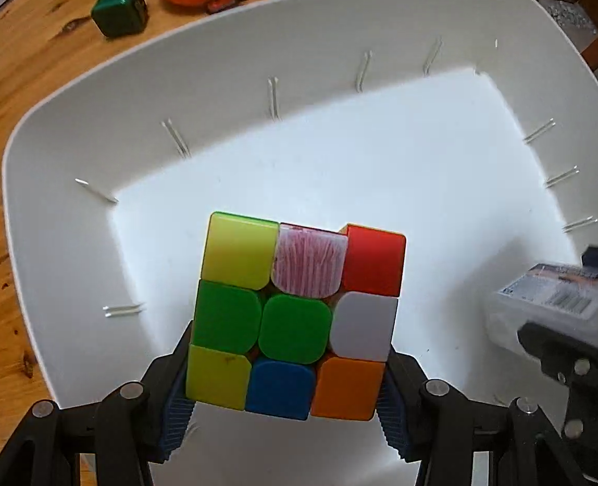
Q1. Distance between the point at (x=531, y=339) and the point at (x=344, y=378) please
(a) 10.0 cm
(b) 18.3 cm
A1. (a) 10.0 cm

Q2. Distance between the point at (x=282, y=433) and the point at (x=378, y=145) please
(a) 17.5 cm
(b) 33.8 cm
A2. (a) 17.5 cm

Q3. Distance between the point at (x=400, y=276) and the point at (x=268, y=12) please
(a) 16.2 cm
(b) 11.1 cm
A3. (b) 11.1 cm

Q4. Is it the point at (x=385, y=167) or the point at (x=268, y=12) that's closer to the camera?
(a) the point at (x=385, y=167)
(b) the point at (x=268, y=12)
A4. (b) the point at (x=268, y=12)

Q5. Tell me whether the point at (x=282, y=433) is closer to the camera than the point at (x=344, y=378).
(a) Yes
(b) No
A5. (b) No

Q6. Find the depth of the point at (x=531, y=339).
(a) 7.2 cm
(b) 11.3 cm
(c) 17.8 cm
A6. (b) 11.3 cm

